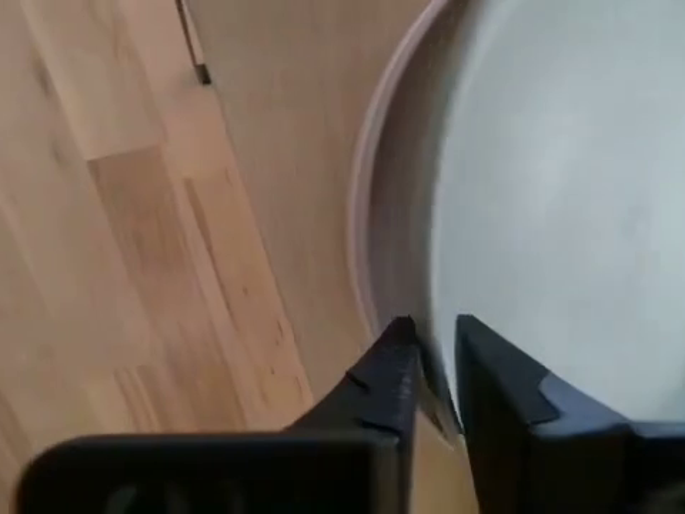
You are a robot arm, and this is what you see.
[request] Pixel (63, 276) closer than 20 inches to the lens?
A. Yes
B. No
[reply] A
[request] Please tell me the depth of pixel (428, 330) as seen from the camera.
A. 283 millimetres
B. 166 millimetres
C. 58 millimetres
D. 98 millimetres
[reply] D
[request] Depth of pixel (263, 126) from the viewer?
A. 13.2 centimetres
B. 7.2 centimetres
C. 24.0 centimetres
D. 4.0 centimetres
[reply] A
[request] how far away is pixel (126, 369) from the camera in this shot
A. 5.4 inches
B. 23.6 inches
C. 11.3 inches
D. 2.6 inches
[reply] C
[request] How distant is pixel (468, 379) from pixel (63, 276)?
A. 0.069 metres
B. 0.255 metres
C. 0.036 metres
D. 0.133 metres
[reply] B
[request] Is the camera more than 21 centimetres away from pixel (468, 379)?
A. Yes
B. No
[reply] B
